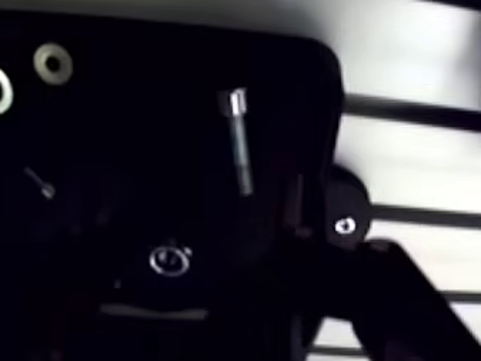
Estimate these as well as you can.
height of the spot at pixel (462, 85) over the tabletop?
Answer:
0.0 cm.
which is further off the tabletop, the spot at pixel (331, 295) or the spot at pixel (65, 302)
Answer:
The spot at pixel (65, 302).
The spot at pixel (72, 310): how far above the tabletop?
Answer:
12.4 cm.
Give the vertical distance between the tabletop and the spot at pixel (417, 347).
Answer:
12.8 cm.
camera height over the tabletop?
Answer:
19.0 cm.
